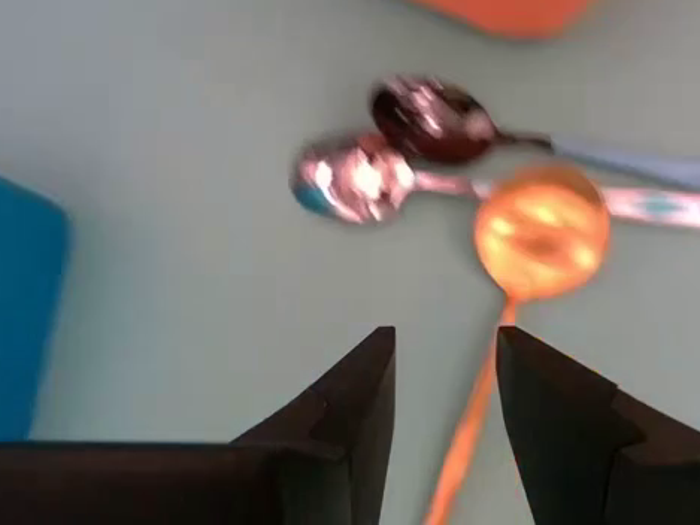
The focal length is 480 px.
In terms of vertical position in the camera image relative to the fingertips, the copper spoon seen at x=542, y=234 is further up.
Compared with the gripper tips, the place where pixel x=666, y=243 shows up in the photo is higher.
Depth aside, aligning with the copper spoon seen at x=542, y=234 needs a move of 1.8 in to the right and 0.0 in up.
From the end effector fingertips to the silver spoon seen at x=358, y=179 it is 4.4 in.
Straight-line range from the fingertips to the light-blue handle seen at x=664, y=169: 5.9 in.
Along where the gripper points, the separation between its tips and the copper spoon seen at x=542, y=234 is 3.4 in.
